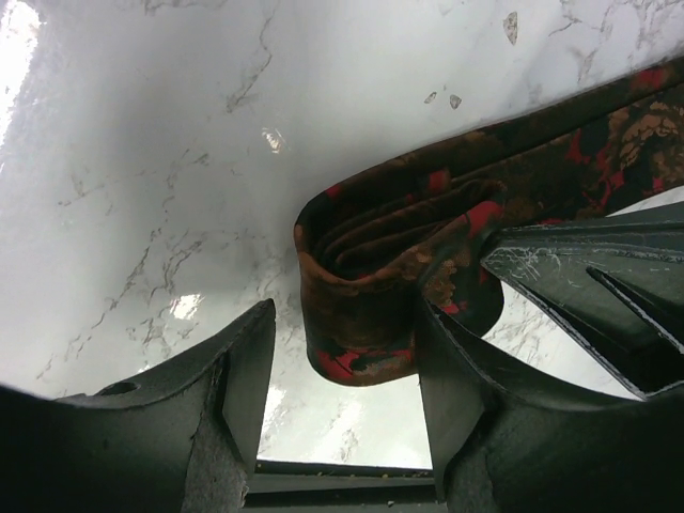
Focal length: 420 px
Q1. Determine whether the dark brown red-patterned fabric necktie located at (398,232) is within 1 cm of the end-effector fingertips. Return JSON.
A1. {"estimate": false}

